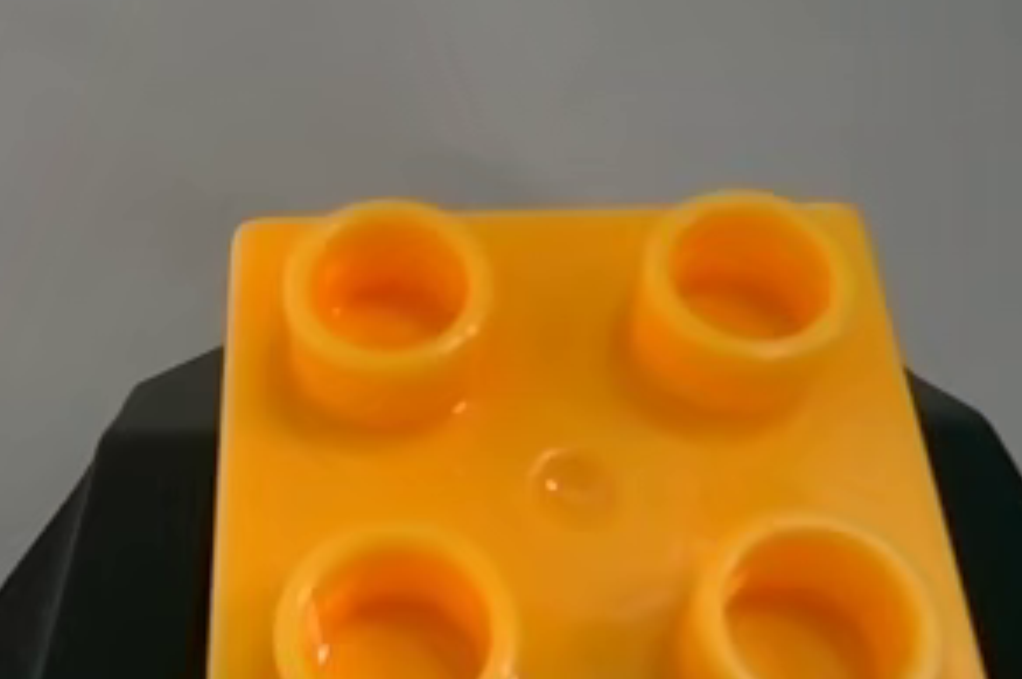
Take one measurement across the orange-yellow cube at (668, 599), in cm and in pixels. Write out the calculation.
Physical size: about 3.4 cm
Endpoints: (211, 613), (960, 591)
Size in pixels = sqrt((960 - 211)^2 + (613 - 591)^2) = 749 px
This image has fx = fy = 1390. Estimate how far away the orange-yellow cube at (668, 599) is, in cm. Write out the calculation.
Distance = focal length * physical size / size in pixels = 1390 * 3.4 / 749 = 6.3 cm
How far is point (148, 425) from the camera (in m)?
0.079
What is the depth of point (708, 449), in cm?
6.7
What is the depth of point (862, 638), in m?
0.061
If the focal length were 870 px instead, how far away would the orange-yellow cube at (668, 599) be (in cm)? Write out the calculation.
Distance = focal length * physical size / size in pixels = 870 * 3.4 / 749 = 3.9 cm
